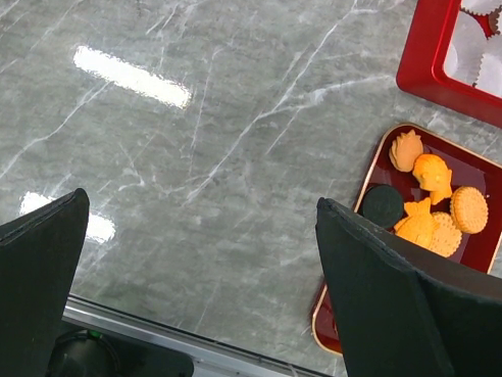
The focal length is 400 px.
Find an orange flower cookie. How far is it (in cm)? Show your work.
Pixel: (407, 146)
Opposite edges: (395, 167), (416, 134)
Apparent span = sqrt((416 - 395)^2 + (167 - 134)^2) = 39 px
Physical span ≈ 4.0 cm
Depth = focal length * physical span / apparent span = 400 * 4.0 / 39 = 41.0 cm
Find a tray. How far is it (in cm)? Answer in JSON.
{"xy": [473, 170], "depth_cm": 42.6}
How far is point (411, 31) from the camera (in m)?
0.412
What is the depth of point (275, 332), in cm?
39.8
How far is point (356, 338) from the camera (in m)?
0.107
